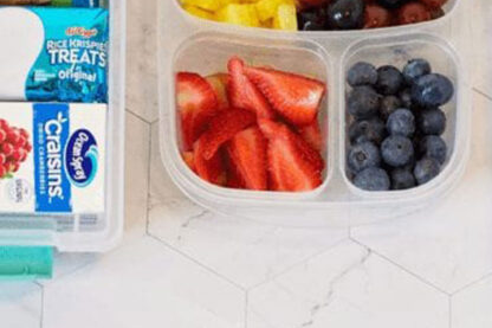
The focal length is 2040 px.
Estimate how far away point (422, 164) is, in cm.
107.1
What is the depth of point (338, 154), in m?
1.084
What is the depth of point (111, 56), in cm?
107.9
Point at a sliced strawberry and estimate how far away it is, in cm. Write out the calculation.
Location: (289, 92)
Edge pixels: (245, 69), (317, 109)
Span in the image = sqrt((317 - 245)**2 + (109 - 69)**2) = 82 px
Real span ~ 4.4 cm
Distance from the camera = focal length * real span / span in the image = 2040 * 4.4 / 82 = 109.5 cm
